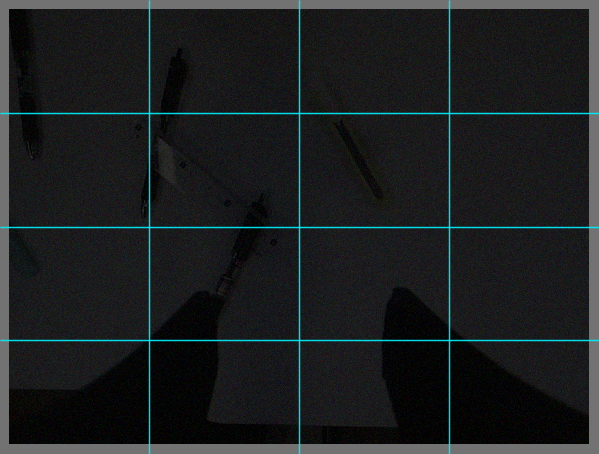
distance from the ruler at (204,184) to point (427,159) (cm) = 18.4
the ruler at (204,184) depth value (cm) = 36.8
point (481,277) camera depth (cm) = 35.3
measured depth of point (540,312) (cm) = 34.8
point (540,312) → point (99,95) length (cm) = 40.6
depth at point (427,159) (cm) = 36.1
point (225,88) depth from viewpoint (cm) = 38.0
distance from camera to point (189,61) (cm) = 38.5
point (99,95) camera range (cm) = 39.1
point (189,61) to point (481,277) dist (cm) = 30.1
